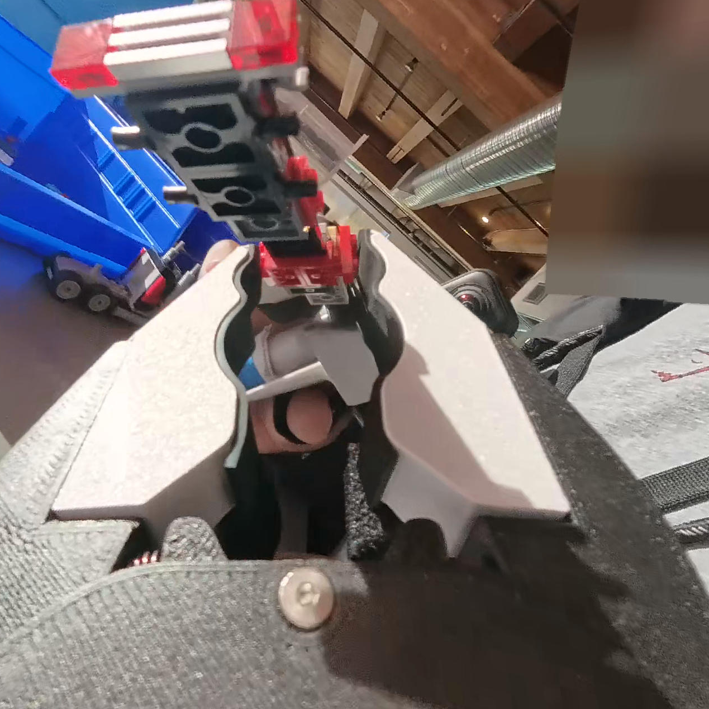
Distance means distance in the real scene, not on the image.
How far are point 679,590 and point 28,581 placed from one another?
7.9 centimetres

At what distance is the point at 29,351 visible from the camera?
225 mm

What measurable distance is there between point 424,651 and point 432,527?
0.051 feet

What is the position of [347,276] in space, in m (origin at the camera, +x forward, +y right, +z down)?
(0.136, -0.003, -0.025)

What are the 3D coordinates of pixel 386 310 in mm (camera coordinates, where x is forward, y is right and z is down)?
(103, 7, -11)

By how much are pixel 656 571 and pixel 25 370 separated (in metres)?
0.252

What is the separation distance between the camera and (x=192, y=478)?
68 mm

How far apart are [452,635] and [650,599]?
0.087 feet

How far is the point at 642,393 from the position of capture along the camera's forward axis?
0.870 feet

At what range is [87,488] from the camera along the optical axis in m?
0.065

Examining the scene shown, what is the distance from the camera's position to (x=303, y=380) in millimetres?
180

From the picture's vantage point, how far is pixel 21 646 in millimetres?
48

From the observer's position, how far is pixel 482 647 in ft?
0.174

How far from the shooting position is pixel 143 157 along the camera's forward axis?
398 millimetres

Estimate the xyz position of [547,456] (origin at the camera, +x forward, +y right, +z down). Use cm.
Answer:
(7.7, 2.9, 1.5)

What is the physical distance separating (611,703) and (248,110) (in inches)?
3.24

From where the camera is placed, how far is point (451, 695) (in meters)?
0.050
